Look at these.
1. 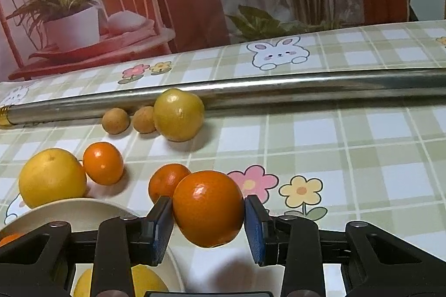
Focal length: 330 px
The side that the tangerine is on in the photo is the left.
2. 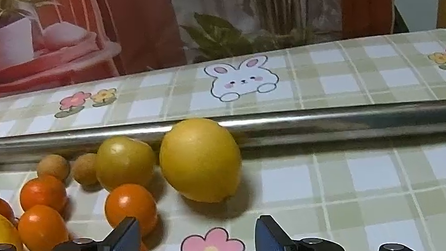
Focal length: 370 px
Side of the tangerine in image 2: left.
